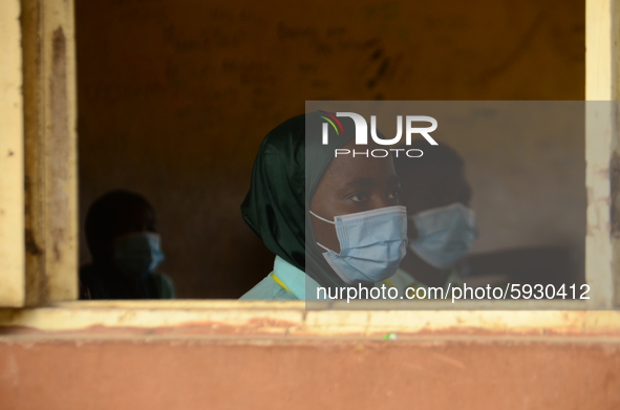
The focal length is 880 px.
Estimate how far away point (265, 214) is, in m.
1.16
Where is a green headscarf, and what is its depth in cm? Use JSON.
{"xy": [290, 190], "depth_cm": 114.5}
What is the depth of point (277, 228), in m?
1.16
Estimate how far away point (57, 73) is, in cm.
86.0
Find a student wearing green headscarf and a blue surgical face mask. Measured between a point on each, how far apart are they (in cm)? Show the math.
Student wearing green headscarf: at (323, 211), depth ~ 112.8 cm
Blue surgical face mask: at (368, 244), depth ~ 110.6 cm
Offset in the image plane ~ 7.1 cm
Depth offset = 112.8 - 110.6 = 2.2 cm
Straight-line distance = sqrt(offset in the image plane**2 + depth offset**2) = sqrt(7.1**2 + 2.2**2) = 7.4 cm
